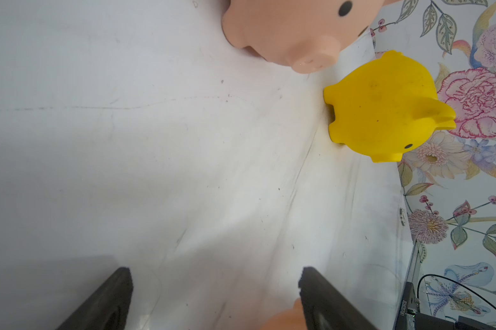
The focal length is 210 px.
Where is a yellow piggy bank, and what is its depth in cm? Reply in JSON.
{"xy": [389, 111], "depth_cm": 22.5}
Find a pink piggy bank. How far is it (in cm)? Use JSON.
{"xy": [298, 17], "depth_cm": 12.3}
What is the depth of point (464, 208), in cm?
53.8
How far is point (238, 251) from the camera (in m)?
0.144
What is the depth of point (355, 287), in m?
0.273
